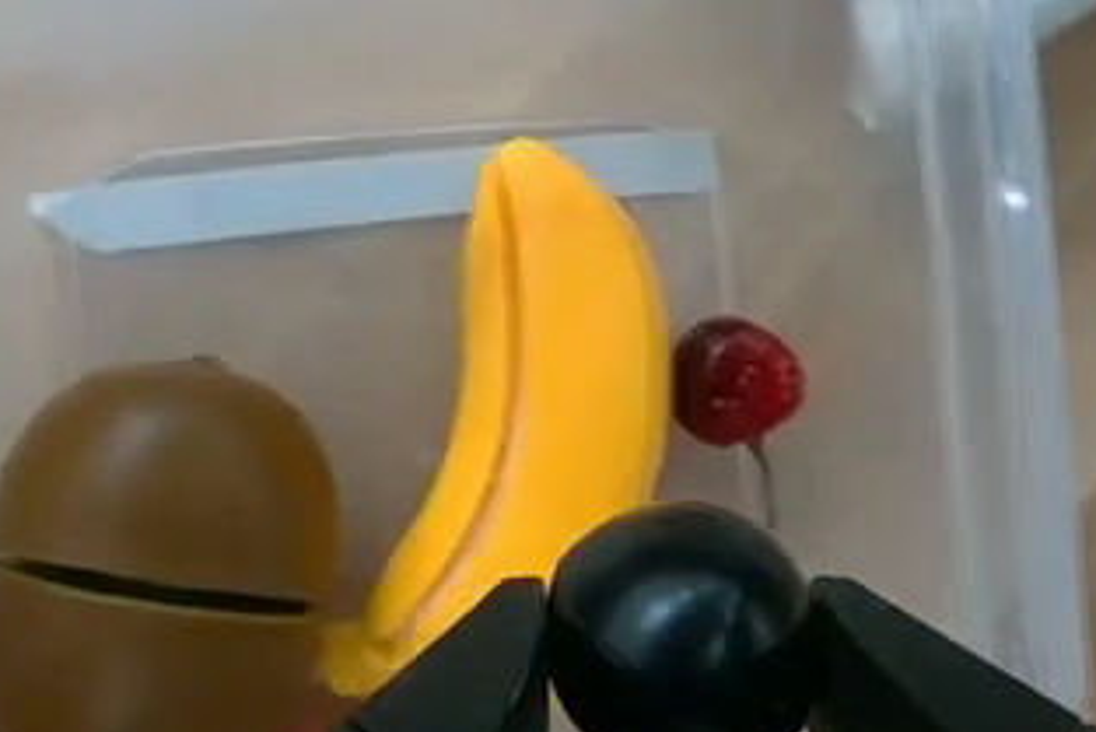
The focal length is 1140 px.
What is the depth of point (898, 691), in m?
0.081
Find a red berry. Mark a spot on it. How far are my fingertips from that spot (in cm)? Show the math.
Where the fingertips would meet: pixel (697, 639), depth ≈ 11.0 cm
Red berry: pixel (737, 397), depth ≈ 19.9 cm
Ahead = object depth - fingertip depth = 19.9 - 11.0 = 8.9 cm
Right of the fingertips ≈ 1.5 cm
Down from the fingertips ≈ -2.7 cm
Straight-line distance = √(ahead² + right² + down²) = √(8.9² + 1.5² + (-2.7)²) = 9.4 cm
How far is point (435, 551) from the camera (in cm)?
17.8
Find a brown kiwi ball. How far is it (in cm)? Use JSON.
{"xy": [159, 516], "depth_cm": 16.1}
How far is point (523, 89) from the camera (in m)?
0.212
